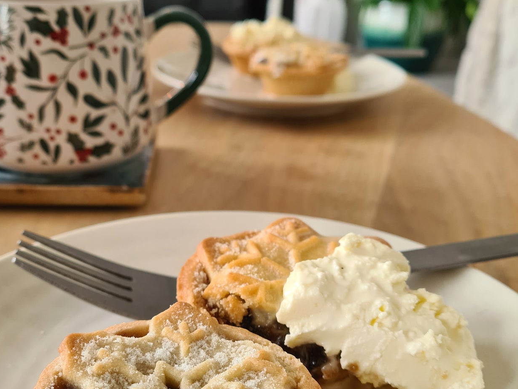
Prompt: What's the 3D distance the stainless steel fork at 95,277 to the teal plant pot at 394,34 (centimetres)? Roughly is fine. Leave out the unit.
Response: 109

Prompt: distance from camera to the second patterned mug at 63,76 (centimetres)? Roughly is fine. Leave out the unit.
Response: 37

Prompt: Estimate how far from the lens the stainless steel fork at 95,277 is. Give it in centimetres. Roughly is fine. Leave out the unit.
Response: 33

